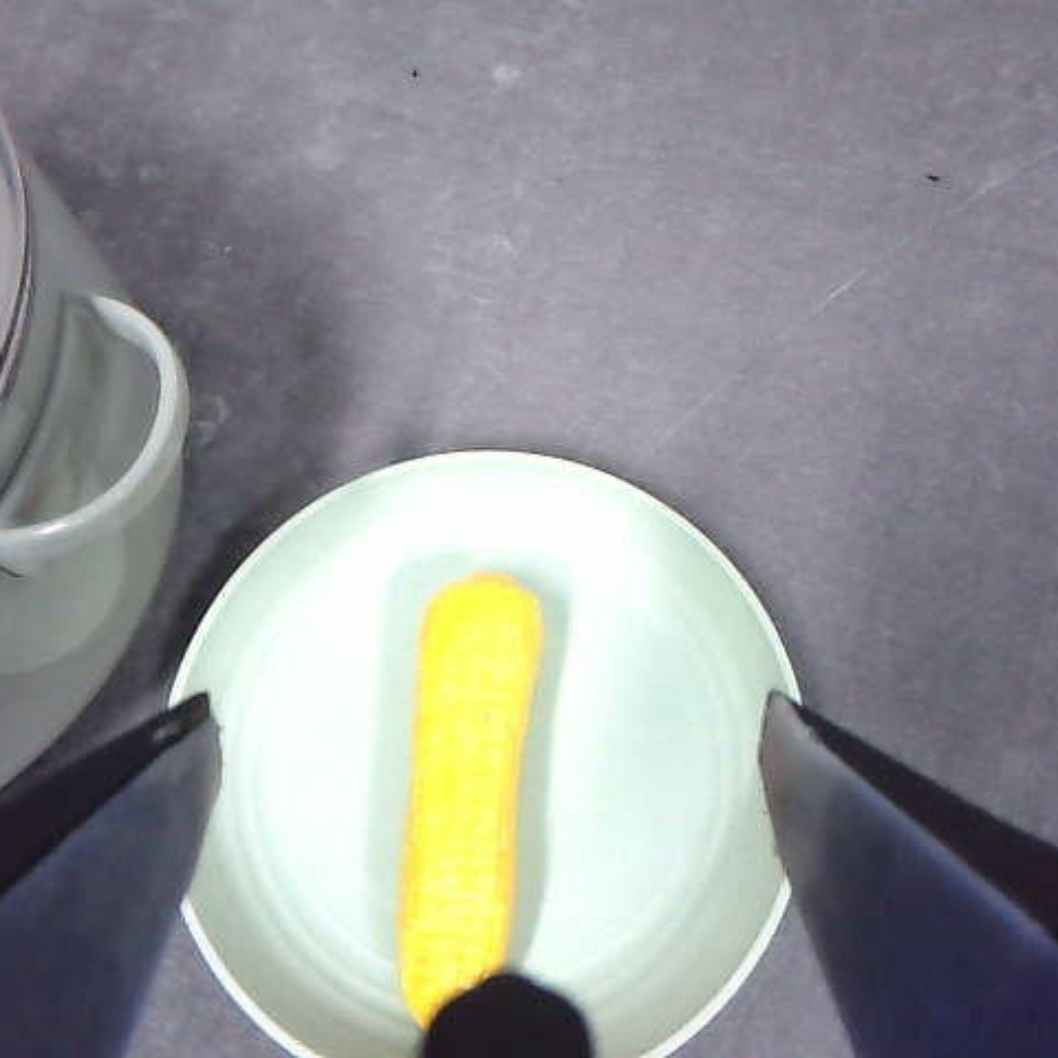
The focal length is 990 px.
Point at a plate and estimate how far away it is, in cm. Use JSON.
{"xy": [673, 640], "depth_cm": 34.1}
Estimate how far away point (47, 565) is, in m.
0.256
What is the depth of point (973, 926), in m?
0.086
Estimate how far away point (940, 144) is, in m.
0.425
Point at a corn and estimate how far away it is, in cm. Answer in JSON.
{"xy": [470, 781], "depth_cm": 29.3}
